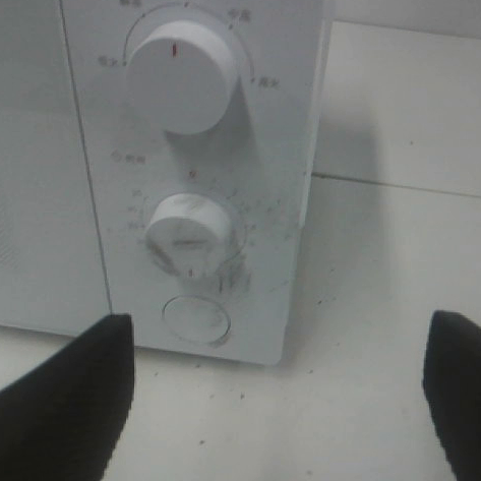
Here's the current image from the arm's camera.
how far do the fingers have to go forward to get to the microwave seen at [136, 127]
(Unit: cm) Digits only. 10.7
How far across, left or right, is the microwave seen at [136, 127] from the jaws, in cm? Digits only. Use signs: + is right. -5.7
